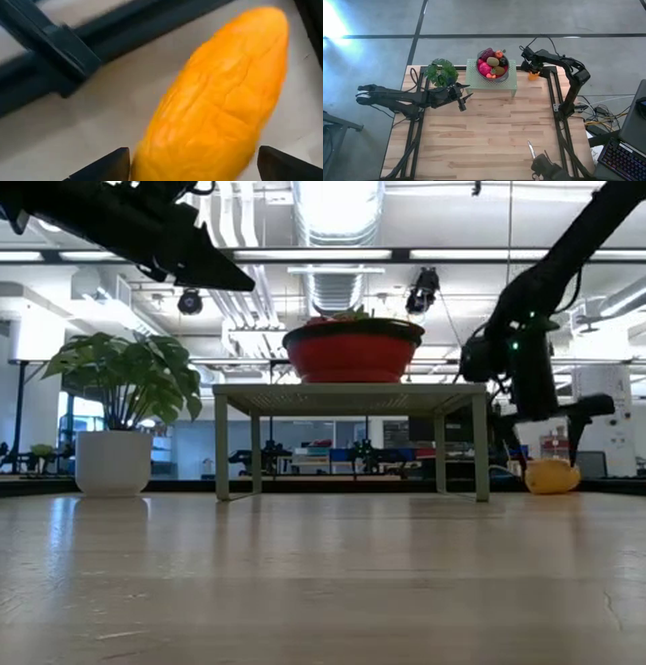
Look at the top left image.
> In the left-right direction, how far is the orange oval fruit near x=208, y=127 from the fingers?
right 2 mm
